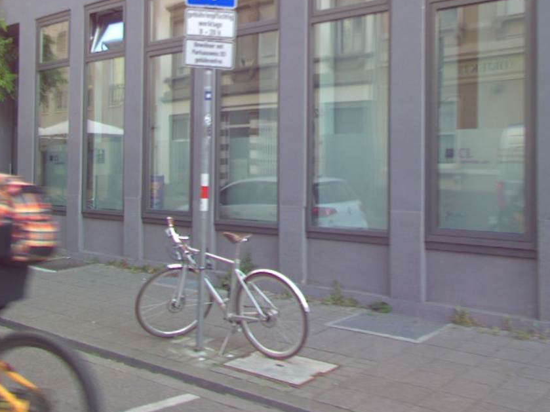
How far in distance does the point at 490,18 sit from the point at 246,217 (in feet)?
19.6

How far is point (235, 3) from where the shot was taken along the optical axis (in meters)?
5.23

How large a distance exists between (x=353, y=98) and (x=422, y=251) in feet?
6.92

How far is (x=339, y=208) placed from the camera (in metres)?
7.49

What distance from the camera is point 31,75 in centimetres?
1081

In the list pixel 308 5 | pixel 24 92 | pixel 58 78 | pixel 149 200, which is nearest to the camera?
pixel 308 5

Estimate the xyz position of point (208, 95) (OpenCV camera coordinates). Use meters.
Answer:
(-0.85, -1.35, 8.16)

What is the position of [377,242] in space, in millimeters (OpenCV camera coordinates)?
(1045, 353, 6702)

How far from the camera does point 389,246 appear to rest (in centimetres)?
667

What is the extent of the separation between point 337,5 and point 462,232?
309 centimetres

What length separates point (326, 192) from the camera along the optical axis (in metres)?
7.36

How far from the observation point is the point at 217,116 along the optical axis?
317 inches

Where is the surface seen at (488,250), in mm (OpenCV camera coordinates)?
(1920, 381, 5972)

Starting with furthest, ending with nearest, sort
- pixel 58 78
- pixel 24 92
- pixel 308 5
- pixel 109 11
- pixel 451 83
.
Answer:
pixel 58 78 > pixel 24 92 > pixel 109 11 > pixel 308 5 > pixel 451 83

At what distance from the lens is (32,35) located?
10804 millimetres

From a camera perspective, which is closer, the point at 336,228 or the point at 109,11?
the point at 336,228

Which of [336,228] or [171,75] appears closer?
[336,228]

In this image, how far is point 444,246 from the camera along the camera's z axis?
628 centimetres

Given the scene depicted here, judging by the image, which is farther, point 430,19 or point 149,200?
point 149,200

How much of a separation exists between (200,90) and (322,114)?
176cm

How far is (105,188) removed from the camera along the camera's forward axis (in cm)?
310

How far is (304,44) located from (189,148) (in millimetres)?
2137

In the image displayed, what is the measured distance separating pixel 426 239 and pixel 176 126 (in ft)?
14.9
